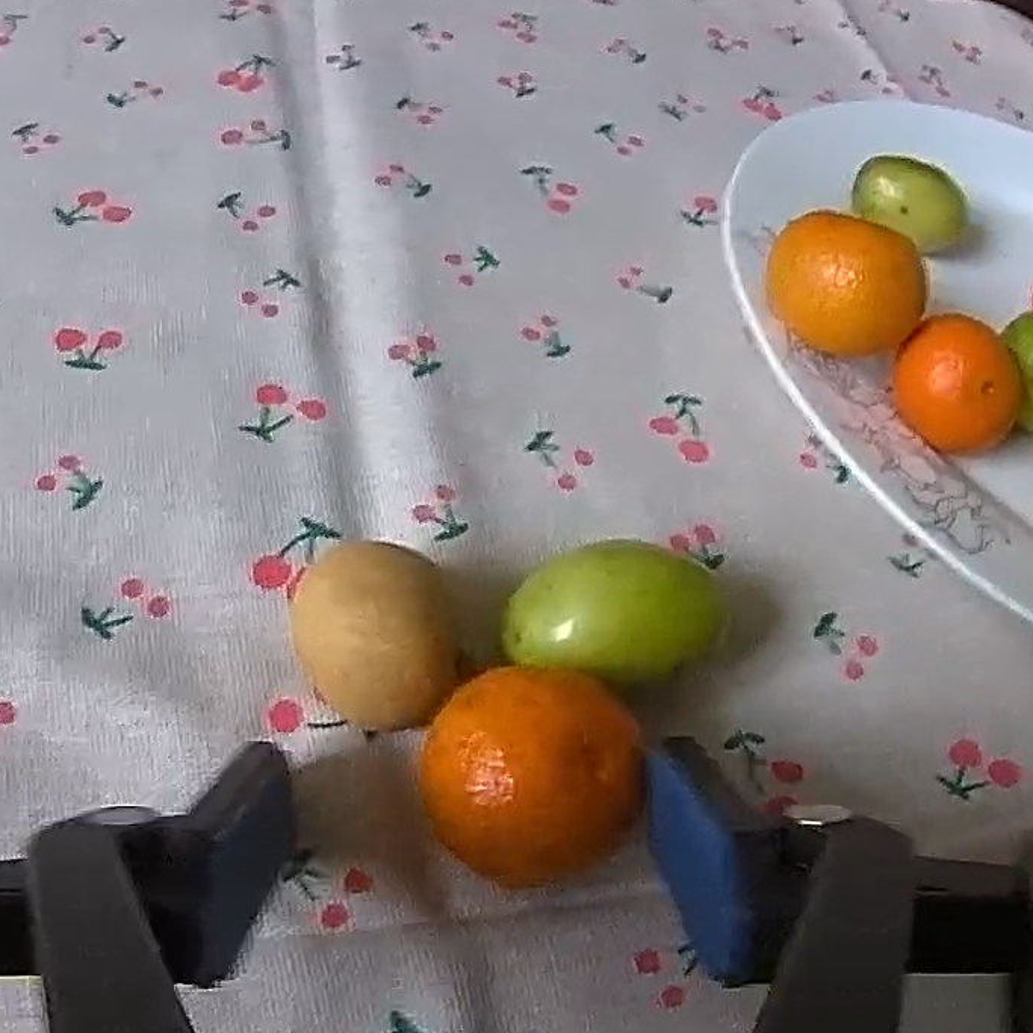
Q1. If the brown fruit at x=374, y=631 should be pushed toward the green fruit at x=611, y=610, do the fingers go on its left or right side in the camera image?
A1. left

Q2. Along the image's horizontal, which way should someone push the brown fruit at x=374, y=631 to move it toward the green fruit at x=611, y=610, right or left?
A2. right

